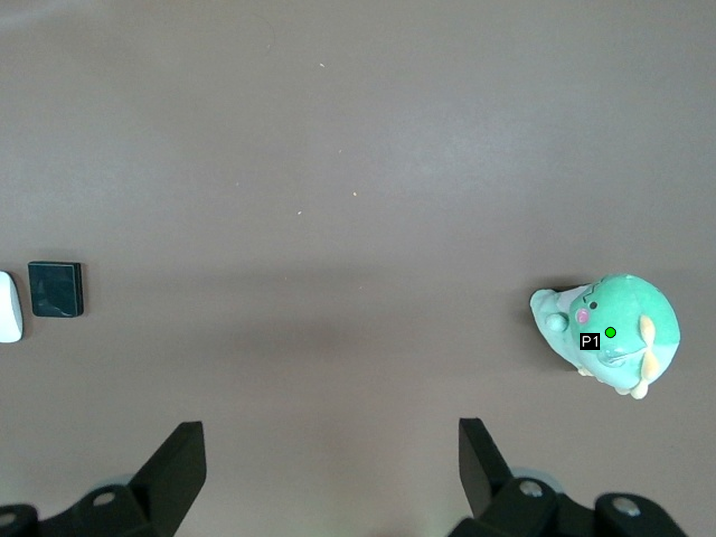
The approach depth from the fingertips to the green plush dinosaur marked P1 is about 0.28 m.
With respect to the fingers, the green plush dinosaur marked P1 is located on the right.
